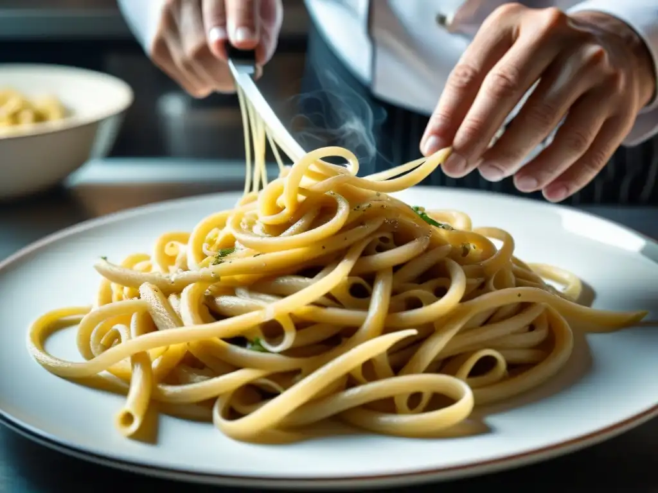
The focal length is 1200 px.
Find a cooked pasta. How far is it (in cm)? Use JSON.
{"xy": [323, 309], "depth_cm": 42.0}
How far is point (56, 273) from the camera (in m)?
0.500
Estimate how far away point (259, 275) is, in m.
0.436
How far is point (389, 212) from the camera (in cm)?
45.1
